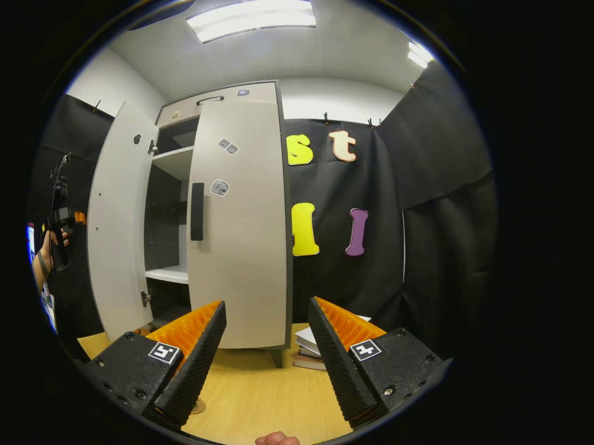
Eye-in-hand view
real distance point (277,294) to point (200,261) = 20cm
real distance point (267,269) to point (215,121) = 50cm
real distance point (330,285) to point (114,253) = 100cm
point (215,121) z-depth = 44cm
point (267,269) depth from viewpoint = 40cm
